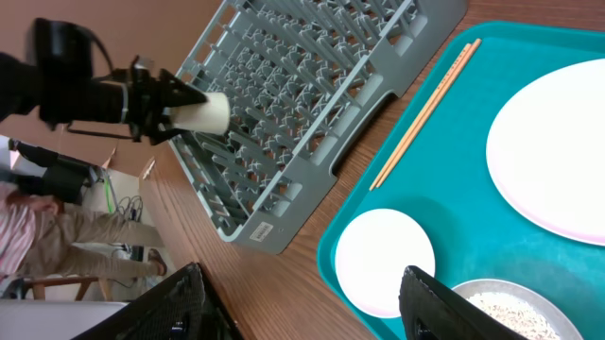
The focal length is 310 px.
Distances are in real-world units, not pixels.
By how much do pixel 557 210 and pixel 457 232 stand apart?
9.6 centimetres

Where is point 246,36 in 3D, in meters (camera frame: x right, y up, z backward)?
(-0.130, 0.321, -0.741)

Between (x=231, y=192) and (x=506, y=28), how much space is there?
0.488 m

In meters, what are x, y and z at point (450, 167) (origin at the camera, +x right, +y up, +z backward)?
(0.189, 0.001, -0.383)

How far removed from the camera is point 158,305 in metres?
0.068

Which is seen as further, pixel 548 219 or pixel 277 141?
pixel 277 141

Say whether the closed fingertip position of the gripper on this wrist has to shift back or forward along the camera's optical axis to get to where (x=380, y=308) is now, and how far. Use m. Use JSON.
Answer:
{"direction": "forward", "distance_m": 0.256}

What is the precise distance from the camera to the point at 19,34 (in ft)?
2.070

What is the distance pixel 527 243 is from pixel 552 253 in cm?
2.1

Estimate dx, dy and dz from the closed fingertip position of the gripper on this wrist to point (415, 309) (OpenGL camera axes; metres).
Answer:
(0.031, -0.003, 0.013)

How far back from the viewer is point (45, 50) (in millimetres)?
375

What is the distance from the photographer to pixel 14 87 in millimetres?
333

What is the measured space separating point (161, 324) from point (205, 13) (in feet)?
2.851

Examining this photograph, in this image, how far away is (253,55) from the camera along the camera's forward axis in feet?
2.311

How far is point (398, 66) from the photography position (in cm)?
42.5

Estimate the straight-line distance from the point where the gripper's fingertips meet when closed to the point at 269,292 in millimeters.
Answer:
432

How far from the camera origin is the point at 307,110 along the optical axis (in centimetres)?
51.1

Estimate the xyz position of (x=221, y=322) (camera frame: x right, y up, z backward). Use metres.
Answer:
(-0.129, -0.254, -0.503)

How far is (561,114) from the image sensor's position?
1.064ft

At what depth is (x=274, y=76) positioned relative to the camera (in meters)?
0.615

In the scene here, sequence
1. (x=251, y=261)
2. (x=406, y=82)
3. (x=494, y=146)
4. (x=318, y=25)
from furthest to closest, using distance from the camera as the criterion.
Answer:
(x=318, y=25), (x=251, y=261), (x=406, y=82), (x=494, y=146)

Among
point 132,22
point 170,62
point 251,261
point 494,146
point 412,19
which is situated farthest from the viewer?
point 170,62

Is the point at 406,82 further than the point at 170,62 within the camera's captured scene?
No

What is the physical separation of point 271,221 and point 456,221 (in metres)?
0.244

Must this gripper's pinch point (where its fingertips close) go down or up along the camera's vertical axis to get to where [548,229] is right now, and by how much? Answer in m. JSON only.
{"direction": "down", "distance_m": 0.024}

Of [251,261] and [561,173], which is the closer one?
[561,173]

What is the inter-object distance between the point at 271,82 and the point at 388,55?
288 mm
